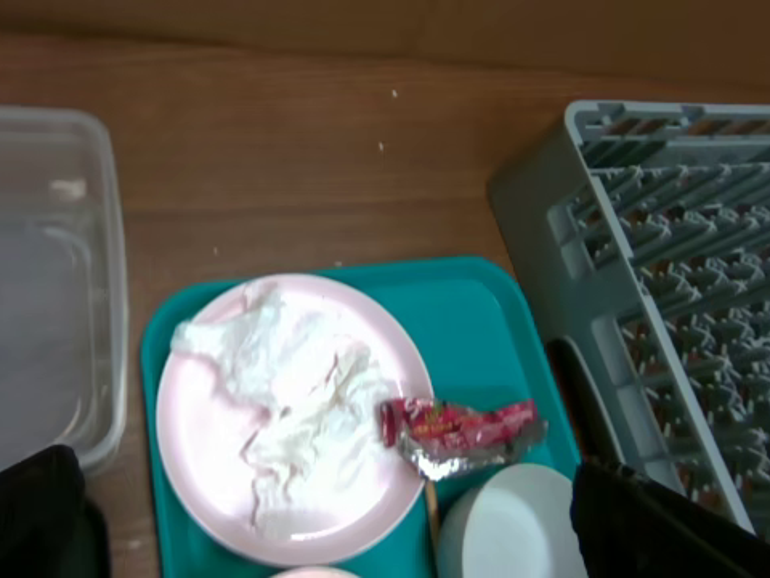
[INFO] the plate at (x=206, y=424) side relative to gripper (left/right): Left.
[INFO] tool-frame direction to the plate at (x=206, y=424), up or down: Down.
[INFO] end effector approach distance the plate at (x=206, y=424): 19 cm.
